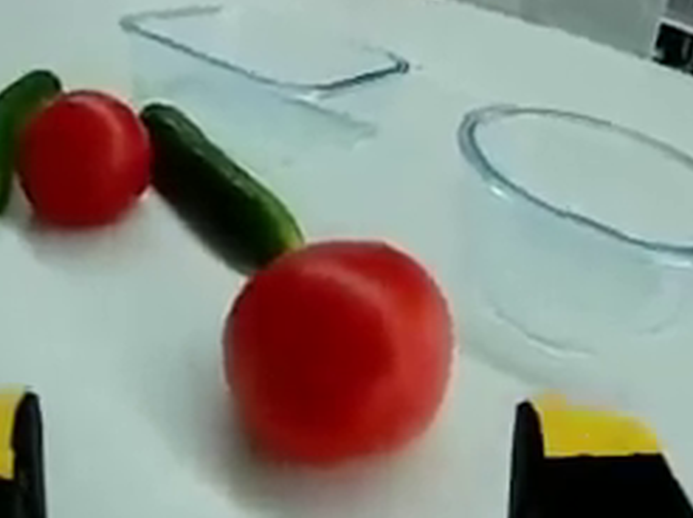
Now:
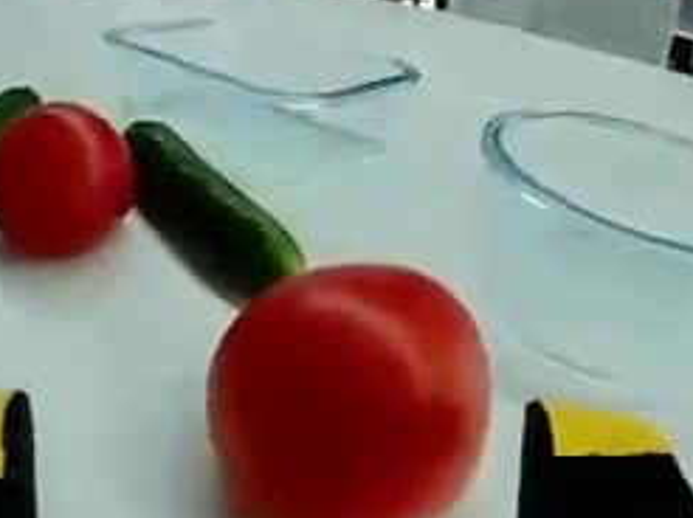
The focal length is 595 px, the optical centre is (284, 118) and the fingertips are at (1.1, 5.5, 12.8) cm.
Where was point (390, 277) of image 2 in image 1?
[377, 254]
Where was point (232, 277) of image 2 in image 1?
[240, 248]
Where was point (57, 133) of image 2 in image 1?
[82, 120]
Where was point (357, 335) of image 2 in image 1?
[349, 303]
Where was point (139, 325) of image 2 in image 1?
[158, 290]
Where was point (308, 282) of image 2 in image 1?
[307, 256]
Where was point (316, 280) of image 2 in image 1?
[314, 254]
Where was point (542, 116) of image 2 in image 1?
[518, 112]
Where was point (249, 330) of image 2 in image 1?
[256, 297]
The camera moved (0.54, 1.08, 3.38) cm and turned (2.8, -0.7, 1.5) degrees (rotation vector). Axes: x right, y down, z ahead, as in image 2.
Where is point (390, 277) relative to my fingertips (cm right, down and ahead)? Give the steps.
Same point in image 1: (377, 254)
Lens distortion: small
Corrected for the turn = (377, 254) rotated by (-2.8, 0.7, -1.5) degrees = (390, 283)
Disparity in y = 283 - 277 = 6 px, too small to triangulate
Estimated depth ≈ 13.9 cm
Right of the camera ≈ 2.6 cm
Down from the camera ≈ 3.8 cm
Offset = (right, down, depth) - fingertips = (2.6, 3.8, 13.9) - (1.1, 5.5, 12.8) = (1.5, -1.7, 1.1) cm
Between the fingers? maybe
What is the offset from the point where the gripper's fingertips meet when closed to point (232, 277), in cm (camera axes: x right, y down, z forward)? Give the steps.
Same point in image 1: (240, 248)
Lens distortion: small
Corrected for the turn = (240, 248) rotated by (-2.8, 0.7, -1.5) degrees = (251, 280)
Disparity in x = 251 - 232 = 19 px
Pixels from centre = 251 - 284 = -33 px
Depth = (focal length × move right - pixels from centre × move ahead) / disparity = (595 × 0.54 - (-33) × 3.38) / 19 = (321.3 - (-111.54)) / 19 = 432.84 / 19 = 22.8 cm
Right of the camera ≈ -2.0 cm
Down from the camera ≈ 6.3 cm
Offset = (right, down, depth) - fingertips = (-2.0, 6.3, 22.8) - (1.1, 5.5, 12.8) = (-3.1, 0.8, 10.0) cm
Between the fingers? no
